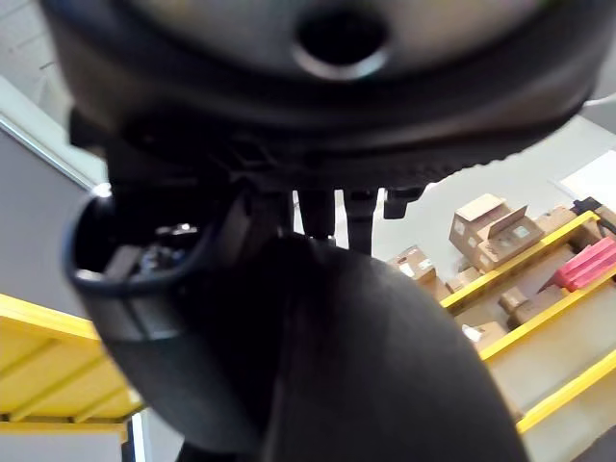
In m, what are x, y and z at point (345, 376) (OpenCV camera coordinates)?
(0.006, 0.026, 0.054)

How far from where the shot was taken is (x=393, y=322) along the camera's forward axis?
62 mm

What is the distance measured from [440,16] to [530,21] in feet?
0.05

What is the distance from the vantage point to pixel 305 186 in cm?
6.1

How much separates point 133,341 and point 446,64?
70mm

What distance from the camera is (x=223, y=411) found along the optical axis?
5.6 cm

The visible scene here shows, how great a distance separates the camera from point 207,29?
41 millimetres

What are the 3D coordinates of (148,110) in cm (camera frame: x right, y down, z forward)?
(-2.8, -2.1, 4.8)

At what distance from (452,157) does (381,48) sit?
0.083ft

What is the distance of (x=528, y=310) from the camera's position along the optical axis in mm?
1390

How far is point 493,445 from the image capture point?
5.1 centimetres

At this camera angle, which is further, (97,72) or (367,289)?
(367,289)

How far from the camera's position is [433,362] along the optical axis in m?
0.06

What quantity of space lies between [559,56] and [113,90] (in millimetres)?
72

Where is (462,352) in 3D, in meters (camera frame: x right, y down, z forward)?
(0.032, 0.025, 0.063)

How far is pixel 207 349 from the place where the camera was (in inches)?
1.98

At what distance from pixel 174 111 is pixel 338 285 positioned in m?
0.05

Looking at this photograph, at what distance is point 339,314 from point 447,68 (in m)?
0.05

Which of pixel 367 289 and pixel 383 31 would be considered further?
pixel 367 289

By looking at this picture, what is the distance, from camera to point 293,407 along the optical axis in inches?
1.97
